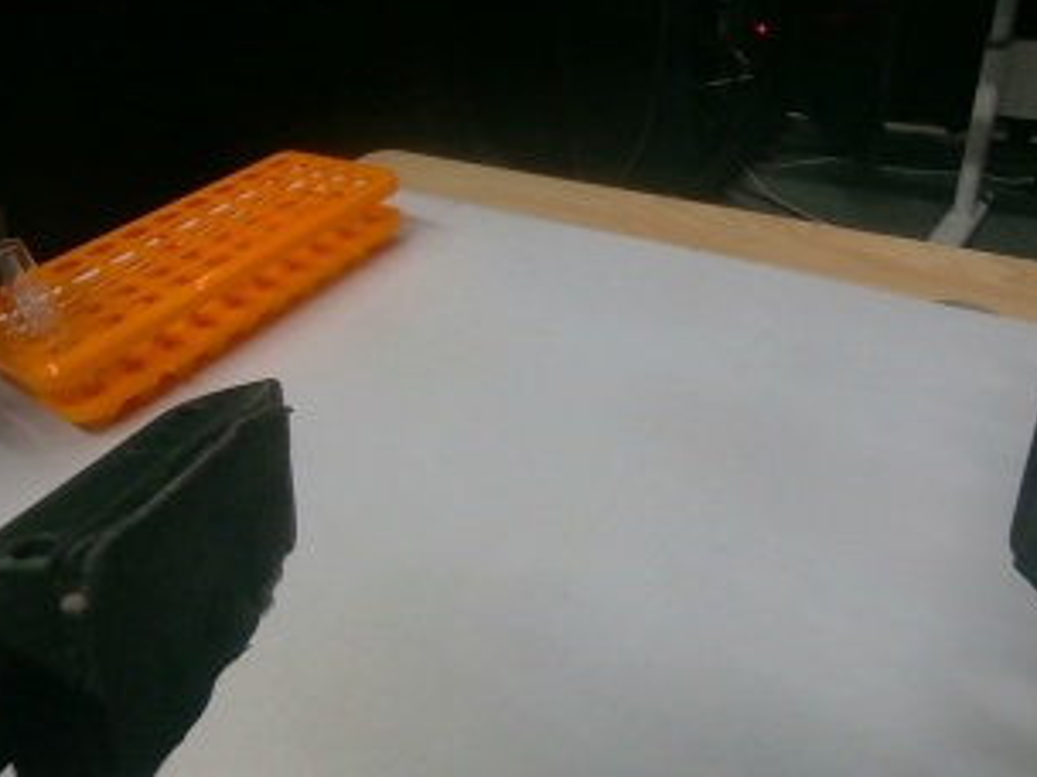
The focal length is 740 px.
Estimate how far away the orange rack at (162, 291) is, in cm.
40.6
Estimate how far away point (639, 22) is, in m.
1.477
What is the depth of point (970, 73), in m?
1.792
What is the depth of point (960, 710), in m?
0.221
